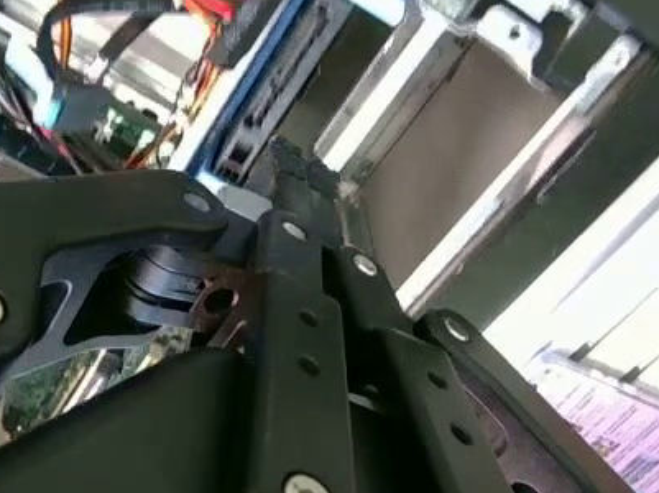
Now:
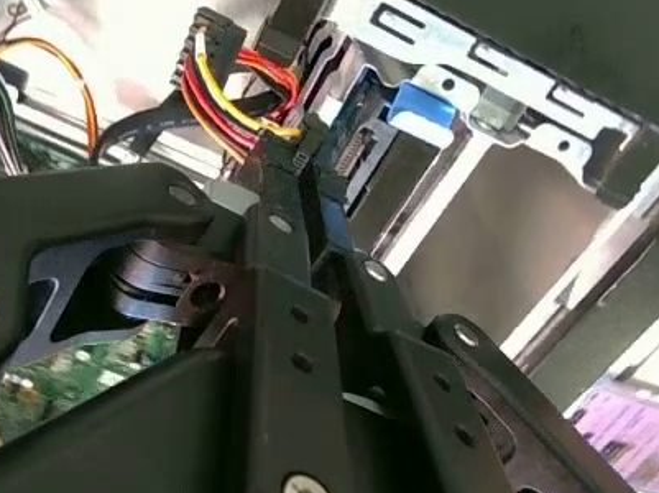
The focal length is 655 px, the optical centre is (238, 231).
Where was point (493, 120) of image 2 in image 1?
[448, 9]
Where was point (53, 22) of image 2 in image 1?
out of view
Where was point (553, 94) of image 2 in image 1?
out of view
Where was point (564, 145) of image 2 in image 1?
[515, 34]
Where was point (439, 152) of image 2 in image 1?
[390, 32]
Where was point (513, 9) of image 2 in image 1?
out of view
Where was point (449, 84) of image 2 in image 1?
out of view
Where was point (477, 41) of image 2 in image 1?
out of view
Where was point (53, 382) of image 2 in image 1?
hidden
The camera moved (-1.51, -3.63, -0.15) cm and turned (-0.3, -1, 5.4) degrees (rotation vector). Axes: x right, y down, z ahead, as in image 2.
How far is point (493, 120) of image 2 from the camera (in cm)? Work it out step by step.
Match in image 1: (448, 9)
Lens distortion: small
Without the rotation = (448, 9) rotated by (0.3, 1, -5.4) degrees = (439, -16)
Disparity in y = -16 - 120 = -136 px
Pixels from centre = -16 - 231 = -247 px
Depth = (focal length * move down - pixels from centre * move ahead) / disparity = (655 * (-3.63) - (-247) * (-0.15)) / (-136) = (-2377.65 - 37.05) / (-136) = -2414.7 / (-136) = 17.8 cm
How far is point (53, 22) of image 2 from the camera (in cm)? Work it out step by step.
Match in image 1: out of view, so can't triangulate
Estimated depth: about 31.3 cm
